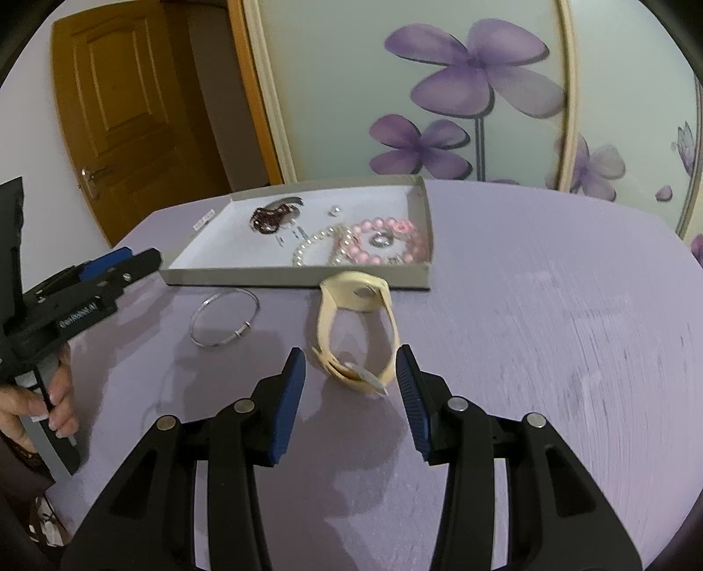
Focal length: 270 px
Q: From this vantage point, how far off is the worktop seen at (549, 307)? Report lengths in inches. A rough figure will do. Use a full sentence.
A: The distance from the camera to the worktop seen at (549, 307) is 7 in.
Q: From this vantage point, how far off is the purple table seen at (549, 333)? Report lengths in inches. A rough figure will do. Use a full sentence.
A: The distance from the camera to the purple table seen at (549, 333) is 6 in.
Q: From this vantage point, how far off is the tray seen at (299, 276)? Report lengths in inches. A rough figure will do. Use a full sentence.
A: The distance from the camera to the tray seen at (299, 276) is 9 in.
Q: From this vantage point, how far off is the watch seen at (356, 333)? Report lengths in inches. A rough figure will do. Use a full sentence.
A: The distance from the camera to the watch seen at (356, 333) is 8 in.
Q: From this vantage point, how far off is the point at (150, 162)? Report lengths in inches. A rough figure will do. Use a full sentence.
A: The distance from the camera to the point at (150, 162) is 42 in.
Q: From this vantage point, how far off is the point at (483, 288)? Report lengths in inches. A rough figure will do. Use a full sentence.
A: The distance from the camera to the point at (483, 288) is 8 in.
